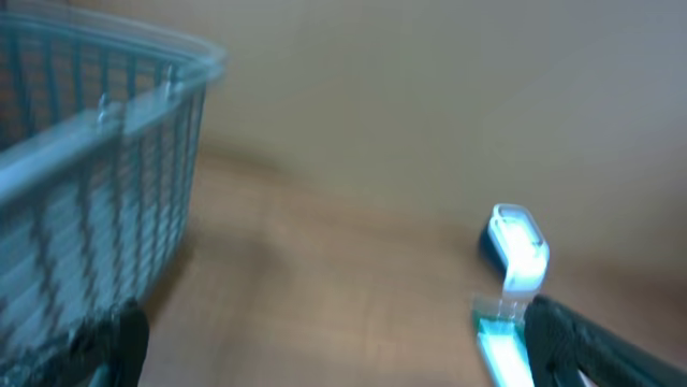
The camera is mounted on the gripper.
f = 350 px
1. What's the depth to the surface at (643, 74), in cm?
~59.9 centimetres
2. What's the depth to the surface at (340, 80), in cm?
~64.3 centimetres
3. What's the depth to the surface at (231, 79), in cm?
~65.6 centimetres
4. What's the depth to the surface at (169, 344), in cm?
~8.6 centimetres
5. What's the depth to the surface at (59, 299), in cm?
~26.1 centimetres
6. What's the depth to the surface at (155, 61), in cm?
~40.3 centimetres
